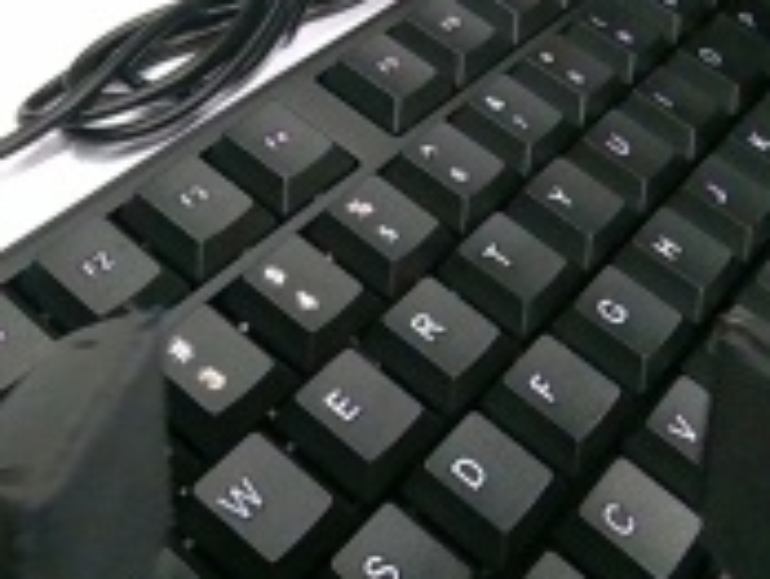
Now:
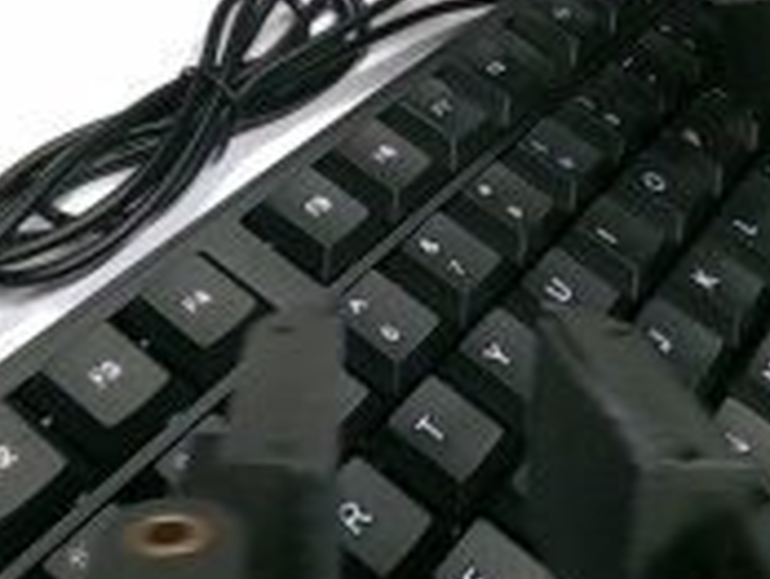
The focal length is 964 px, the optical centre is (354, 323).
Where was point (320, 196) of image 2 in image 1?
[391, 57]
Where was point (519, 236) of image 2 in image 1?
[580, 98]
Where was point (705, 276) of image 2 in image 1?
[760, 139]
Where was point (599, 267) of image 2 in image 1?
[656, 127]
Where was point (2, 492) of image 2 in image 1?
[104, 291]
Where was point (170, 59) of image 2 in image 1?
out of view
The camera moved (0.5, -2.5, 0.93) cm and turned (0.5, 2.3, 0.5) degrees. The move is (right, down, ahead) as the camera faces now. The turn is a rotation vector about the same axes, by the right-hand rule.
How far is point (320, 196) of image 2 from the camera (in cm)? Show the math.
In image 1: (391, 57)
Lens distortion: small
Corrected for the turn = (391, 57) rotated by (-0.5, -2.3, -0.5) degrees = (350, 66)
Disparity in y = 66 − 196 = -130 px
Pixels from centre = 66 − 323 = -257 px
Depth = (focal length × move down − pixels from centre × move ahead) ÷ disparity = (964 × (-2.5) − (-257) × 0.93) ÷ (-130) = (-2410 − (-239.01)) ÷ (-130) = -2170.99 ÷ (-130) = 16.7 cm
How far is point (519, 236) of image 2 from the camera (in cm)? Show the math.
In image 1: (580, 98)
Lens distortion: small
Corrected for the turn = (580, 98) rotated by (-0.5, -2.3, -0.5) degrees = (537, 107)
Disparity in y = 107 − 236 = -129 px
Pixels from centre = 107 − 323 = -216 px
Depth = (focal length × move down − pixels from centre × move ahead) ÷ disparity = (964 × (-2.5) − (-216) × 0.93) ÷ (-129) = (-2410 − (-200.88)) ÷ (-129) = -2209.12 ÷ (-129) = 17.1 cm
